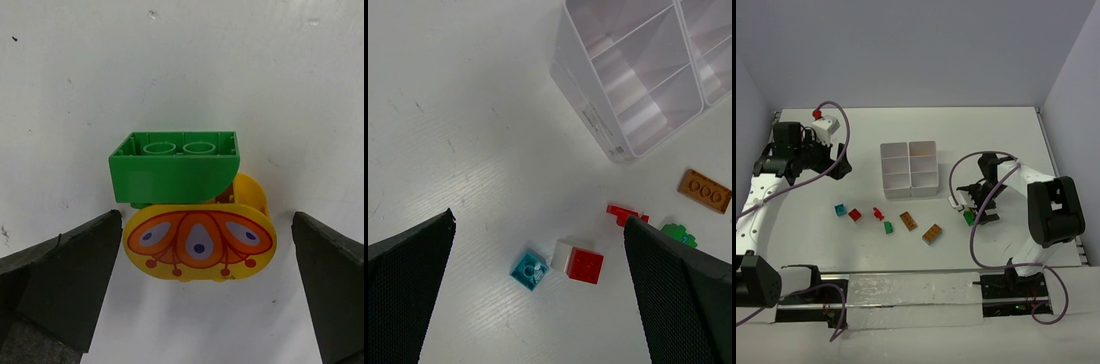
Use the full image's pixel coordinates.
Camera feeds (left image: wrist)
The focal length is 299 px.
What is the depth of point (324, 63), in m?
0.12
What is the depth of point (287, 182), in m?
0.14
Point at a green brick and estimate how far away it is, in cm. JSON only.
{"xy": [173, 171], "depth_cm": 10.7}
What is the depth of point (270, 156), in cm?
13.7
